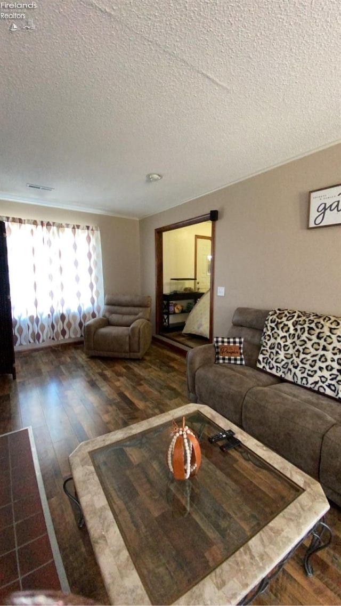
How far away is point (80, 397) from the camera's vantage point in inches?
99.6

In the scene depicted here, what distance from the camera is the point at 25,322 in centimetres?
379

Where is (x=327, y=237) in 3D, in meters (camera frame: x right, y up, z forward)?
(1.38, 0.57, 2.08)

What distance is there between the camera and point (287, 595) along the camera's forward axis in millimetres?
980

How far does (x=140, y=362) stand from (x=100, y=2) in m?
3.33

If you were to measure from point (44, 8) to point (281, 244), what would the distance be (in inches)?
89.9

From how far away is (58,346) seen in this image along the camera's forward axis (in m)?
4.18

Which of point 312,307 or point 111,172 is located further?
point 111,172

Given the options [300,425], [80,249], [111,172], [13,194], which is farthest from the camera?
[80,249]

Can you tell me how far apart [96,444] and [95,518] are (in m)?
0.41

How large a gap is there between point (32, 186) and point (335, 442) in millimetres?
3982

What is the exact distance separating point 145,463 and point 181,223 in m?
3.28

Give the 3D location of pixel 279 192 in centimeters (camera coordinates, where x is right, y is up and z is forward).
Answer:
(111, 112, 240)

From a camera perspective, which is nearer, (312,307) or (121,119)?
(121,119)

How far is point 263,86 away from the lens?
1.35 metres

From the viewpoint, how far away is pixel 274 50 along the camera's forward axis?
3.73ft

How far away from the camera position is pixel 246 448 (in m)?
1.24

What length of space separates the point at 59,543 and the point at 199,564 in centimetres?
84

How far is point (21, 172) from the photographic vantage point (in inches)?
104

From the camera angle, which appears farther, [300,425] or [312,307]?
[312,307]

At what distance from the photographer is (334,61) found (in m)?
1.19

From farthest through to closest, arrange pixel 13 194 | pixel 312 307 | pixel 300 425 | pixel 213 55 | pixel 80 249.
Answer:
1. pixel 80 249
2. pixel 13 194
3. pixel 312 307
4. pixel 300 425
5. pixel 213 55

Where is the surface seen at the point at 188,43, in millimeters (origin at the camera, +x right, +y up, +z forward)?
(85, 1203, 1101)
